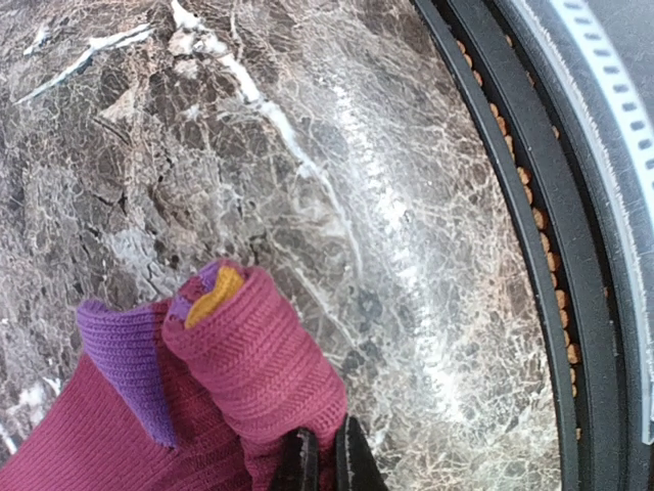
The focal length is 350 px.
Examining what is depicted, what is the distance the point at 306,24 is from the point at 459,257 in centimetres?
10.4

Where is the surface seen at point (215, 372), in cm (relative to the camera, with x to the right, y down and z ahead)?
(-2.4, 2.9, 7.4)

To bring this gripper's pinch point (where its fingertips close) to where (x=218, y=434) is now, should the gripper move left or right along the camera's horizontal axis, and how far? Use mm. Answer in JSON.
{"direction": "left", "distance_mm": 31}

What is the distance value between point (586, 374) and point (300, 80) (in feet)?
0.54

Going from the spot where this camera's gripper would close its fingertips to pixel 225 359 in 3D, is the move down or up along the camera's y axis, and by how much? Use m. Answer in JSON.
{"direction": "up", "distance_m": 0.029}

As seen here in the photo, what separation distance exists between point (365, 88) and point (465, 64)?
0.151 feet

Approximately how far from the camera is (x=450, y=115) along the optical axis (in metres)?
0.12

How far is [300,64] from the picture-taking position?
0.12 metres

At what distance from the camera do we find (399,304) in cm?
10.9

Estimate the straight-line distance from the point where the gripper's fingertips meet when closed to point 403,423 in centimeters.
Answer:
2.9

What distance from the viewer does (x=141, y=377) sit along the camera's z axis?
0.08m

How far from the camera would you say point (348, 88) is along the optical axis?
11.6 centimetres

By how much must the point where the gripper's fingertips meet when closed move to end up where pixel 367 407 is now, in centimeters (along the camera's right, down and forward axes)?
(1.3, -0.2, 1.2)

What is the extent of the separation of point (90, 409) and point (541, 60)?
22.9 centimetres

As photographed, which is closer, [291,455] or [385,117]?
[291,455]

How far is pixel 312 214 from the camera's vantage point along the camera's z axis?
0.361 feet

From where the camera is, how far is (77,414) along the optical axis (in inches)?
3.54

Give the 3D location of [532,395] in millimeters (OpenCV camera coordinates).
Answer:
(82, 56, 108)

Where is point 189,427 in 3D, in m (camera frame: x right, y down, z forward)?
(-0.037, 0.051, 0.086)

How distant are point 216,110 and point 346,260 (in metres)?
0.07

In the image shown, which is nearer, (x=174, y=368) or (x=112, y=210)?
(x=174, y=368)

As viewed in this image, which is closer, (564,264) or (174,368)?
(174,368)

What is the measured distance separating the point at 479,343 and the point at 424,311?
24mm

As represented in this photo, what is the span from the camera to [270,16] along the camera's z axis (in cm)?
11.8

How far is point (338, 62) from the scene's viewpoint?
0.383ft
